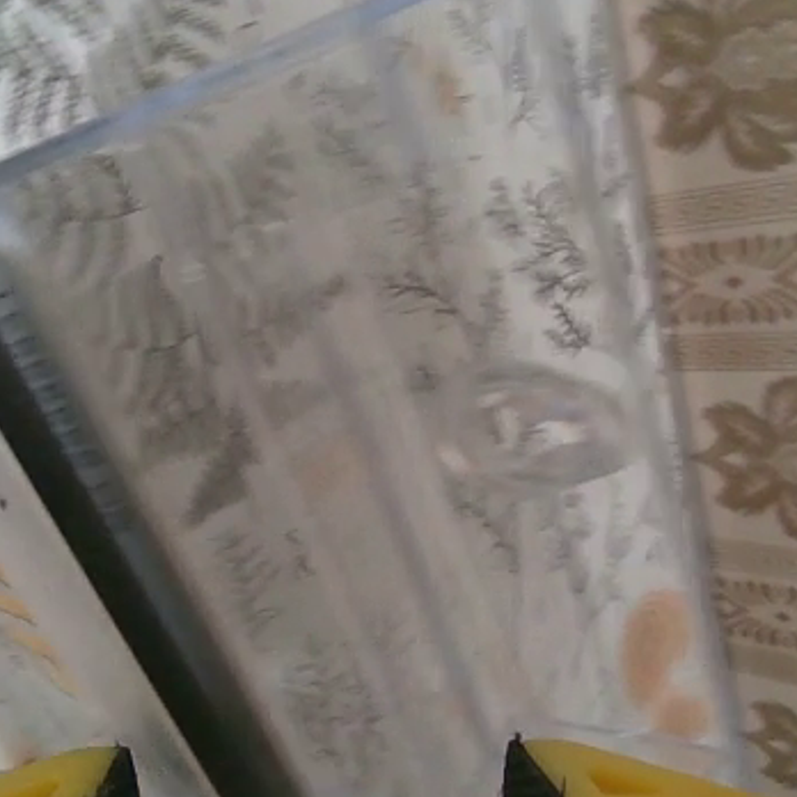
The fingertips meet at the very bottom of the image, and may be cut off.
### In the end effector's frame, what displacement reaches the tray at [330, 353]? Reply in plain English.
I'd say 0.1 inches to the right, 0.2 inches up and 4.6 inches forward.

